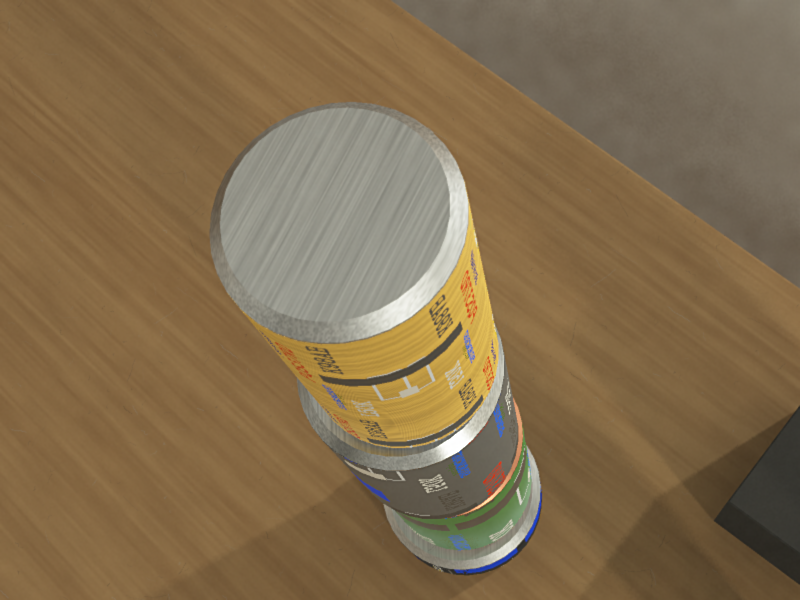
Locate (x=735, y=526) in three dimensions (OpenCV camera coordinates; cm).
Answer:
(17.4, 11.7, 57.2)

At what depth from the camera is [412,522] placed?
1.688 ft

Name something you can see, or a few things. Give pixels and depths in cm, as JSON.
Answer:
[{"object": "can", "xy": [361, 269], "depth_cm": 26.6}]

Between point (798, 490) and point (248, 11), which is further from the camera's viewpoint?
point (248, 11)

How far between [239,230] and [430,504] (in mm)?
197

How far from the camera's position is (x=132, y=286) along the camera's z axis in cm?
69.9

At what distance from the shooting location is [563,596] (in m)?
0.595

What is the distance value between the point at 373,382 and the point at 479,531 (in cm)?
25.1

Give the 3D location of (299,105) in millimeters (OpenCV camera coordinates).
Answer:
(-66, -128, 727)

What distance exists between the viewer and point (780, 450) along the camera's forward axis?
21.51 inches

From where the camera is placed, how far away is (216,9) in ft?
2.507

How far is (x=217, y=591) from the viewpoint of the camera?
24.56 inches

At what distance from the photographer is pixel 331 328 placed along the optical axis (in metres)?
0.263

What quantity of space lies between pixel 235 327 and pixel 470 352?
37.7cm

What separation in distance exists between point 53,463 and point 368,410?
40.1 cm

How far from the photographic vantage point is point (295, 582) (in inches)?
24.37

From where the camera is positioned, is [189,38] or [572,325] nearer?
[572,325]

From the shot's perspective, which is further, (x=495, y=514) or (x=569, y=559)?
(x=569, y=559)
